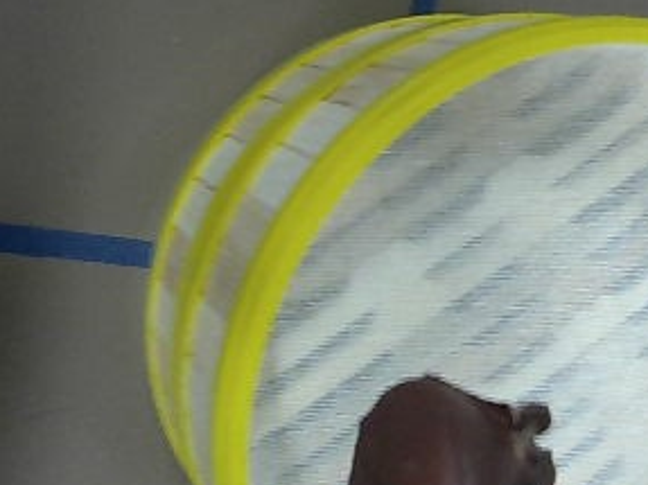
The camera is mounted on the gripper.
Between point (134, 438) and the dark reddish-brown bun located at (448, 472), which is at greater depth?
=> point (134, 438)
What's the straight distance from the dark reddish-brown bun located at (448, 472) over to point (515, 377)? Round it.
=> 20 cm
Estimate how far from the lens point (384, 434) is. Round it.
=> 15 cm
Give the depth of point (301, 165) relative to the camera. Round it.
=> 28 cm
